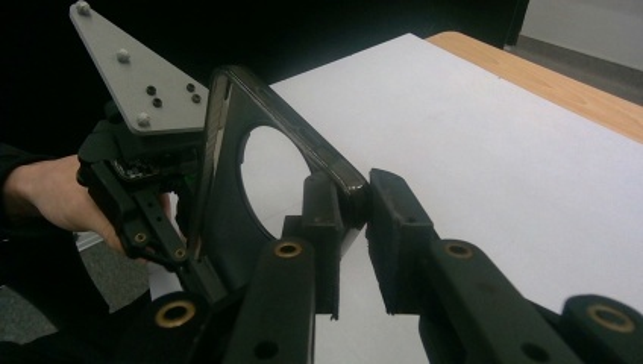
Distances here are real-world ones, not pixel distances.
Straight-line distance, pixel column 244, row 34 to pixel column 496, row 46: 100.8 centimeters.
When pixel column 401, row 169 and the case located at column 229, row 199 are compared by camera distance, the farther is pixel column 401, row 169.
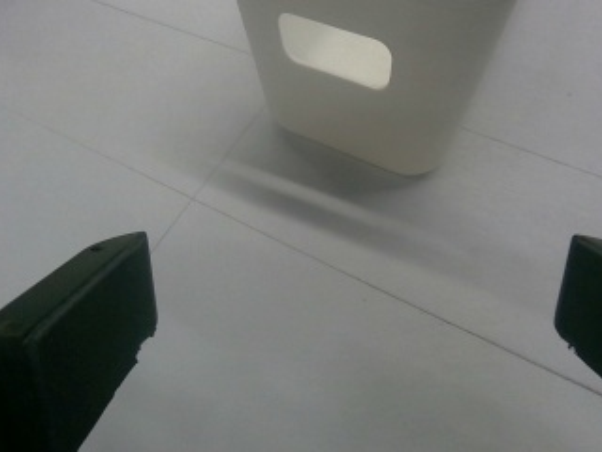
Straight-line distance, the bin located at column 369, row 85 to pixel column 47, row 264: 15.6 centimeters.
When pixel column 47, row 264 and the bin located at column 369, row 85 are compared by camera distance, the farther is pixel column 47, row 264.
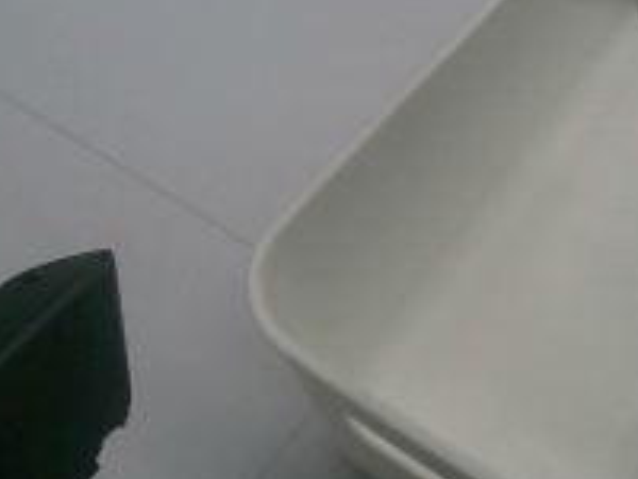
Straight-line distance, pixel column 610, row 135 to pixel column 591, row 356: 9.5 centimeters.
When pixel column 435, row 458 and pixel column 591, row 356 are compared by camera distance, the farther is pixel column 591, row 356.
